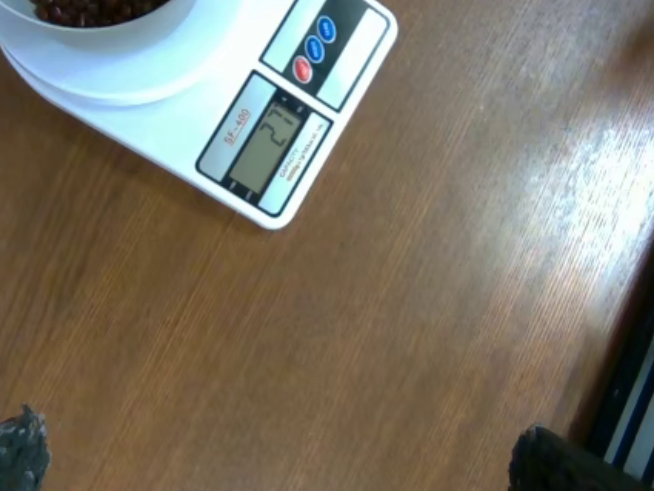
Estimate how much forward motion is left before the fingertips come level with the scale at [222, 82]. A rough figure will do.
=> 0.23m
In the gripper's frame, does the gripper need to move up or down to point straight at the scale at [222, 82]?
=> Up
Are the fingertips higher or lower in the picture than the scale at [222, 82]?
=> Lower
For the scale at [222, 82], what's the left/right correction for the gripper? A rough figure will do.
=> Left by 0.04m
